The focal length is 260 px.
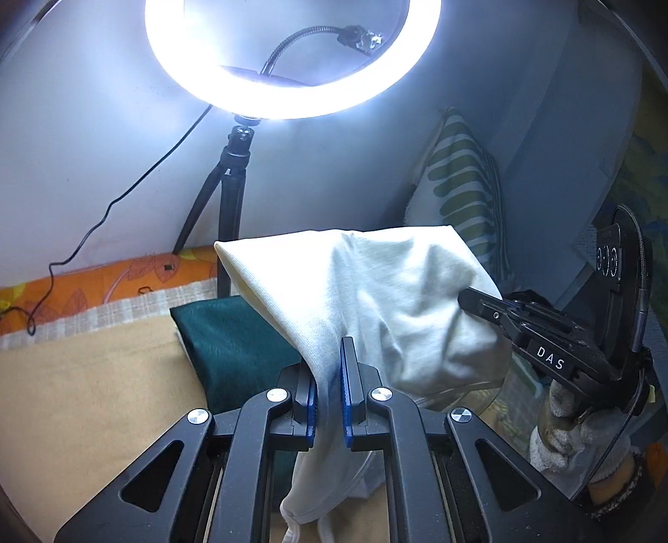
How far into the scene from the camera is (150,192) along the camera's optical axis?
0.243 m

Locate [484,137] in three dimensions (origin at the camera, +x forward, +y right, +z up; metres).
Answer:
(0.754, 0.572, 0.507)

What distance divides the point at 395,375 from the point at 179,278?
28.7 centimetres

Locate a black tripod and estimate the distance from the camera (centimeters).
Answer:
(229, 200), 25.7 centimeters

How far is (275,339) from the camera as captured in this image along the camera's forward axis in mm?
210

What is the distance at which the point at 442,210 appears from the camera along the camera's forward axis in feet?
1.877

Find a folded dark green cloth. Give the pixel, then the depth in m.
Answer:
(224, 339), 0.184 m

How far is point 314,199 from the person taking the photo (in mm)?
470

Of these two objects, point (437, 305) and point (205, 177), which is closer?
point (437, 305)

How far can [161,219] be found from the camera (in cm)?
28.0

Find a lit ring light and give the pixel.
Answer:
[291,57]

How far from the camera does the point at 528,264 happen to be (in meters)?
0.893

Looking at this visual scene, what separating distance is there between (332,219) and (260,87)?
0.377m

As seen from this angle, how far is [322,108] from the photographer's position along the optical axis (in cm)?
21.8

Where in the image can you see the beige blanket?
[82, 397]

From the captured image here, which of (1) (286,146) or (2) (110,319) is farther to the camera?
(1) (286,146)

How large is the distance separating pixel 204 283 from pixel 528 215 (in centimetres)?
118.1

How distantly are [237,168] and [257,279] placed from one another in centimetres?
20.2

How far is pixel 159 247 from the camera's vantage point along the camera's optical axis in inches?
11.94

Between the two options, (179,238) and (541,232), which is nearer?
(179,238)

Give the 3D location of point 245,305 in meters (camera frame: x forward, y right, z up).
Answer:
(0.223, -0.080, -0.030)

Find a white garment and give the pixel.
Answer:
[375,301]
